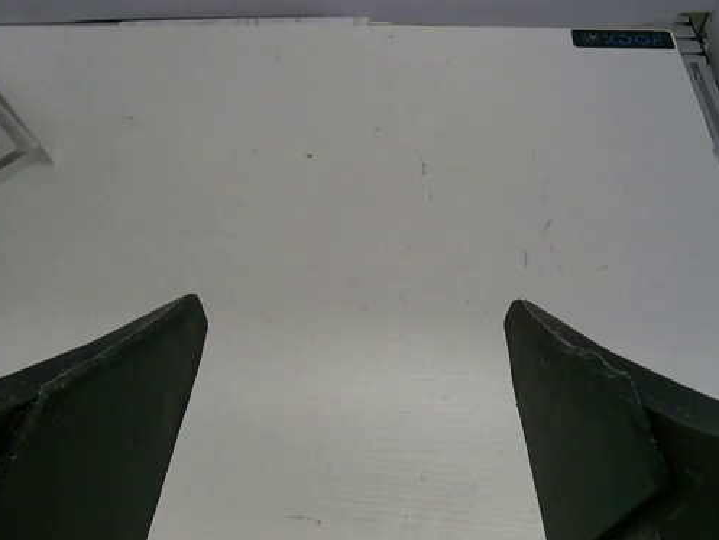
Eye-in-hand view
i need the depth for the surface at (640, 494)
7.5 cm

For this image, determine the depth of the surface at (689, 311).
43.1 cm

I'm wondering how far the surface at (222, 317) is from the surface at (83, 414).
37.7 cm

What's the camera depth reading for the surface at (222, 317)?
46.1 cm

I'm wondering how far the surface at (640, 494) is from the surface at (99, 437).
8.4 cm

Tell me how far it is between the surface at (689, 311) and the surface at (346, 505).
29.6 cm

